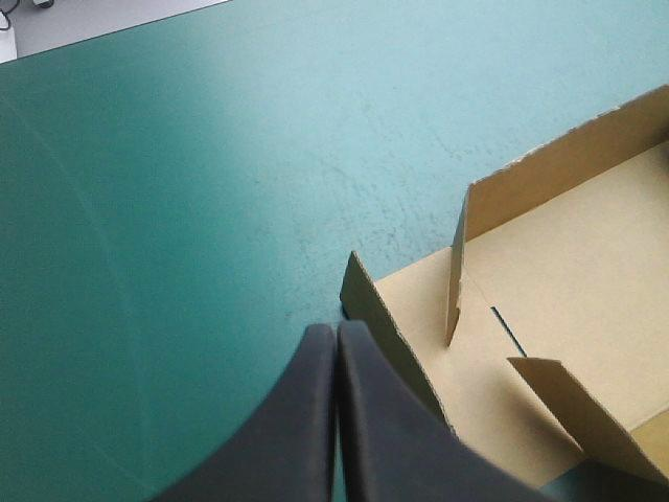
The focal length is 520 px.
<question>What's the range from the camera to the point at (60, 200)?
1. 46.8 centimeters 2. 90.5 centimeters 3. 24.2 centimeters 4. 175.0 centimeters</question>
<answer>1. 46.8 centimeters</answer>
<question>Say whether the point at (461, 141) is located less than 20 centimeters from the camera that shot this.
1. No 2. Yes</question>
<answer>1. No</answer>
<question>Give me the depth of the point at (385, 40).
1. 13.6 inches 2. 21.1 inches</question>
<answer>2. 21.1 inches</answer>
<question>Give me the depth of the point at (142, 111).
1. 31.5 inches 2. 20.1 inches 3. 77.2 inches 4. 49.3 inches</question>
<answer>2. 20.1 inches</answer>
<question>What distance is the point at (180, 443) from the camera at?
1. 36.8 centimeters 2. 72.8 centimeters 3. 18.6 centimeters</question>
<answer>1. 36.8 centimeters</answer>
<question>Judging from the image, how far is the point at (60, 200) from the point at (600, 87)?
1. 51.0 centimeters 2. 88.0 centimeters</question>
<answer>1. 51.0 centimeters</answer>
